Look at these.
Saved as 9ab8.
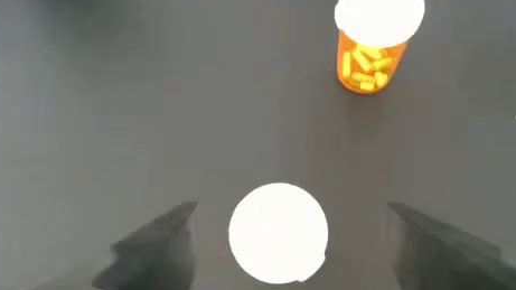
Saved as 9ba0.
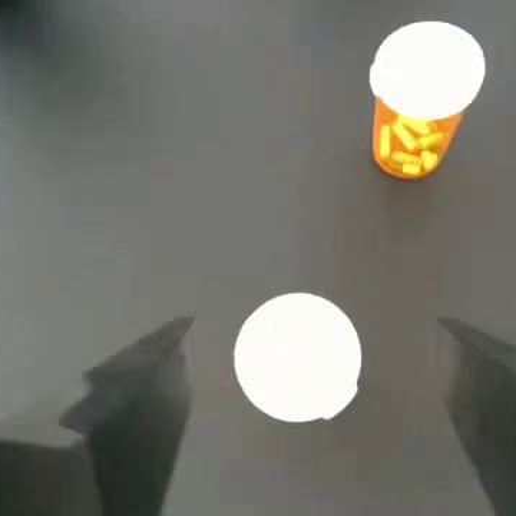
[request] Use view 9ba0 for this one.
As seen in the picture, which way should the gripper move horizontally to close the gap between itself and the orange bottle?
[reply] right
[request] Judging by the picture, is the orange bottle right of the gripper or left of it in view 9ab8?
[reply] right
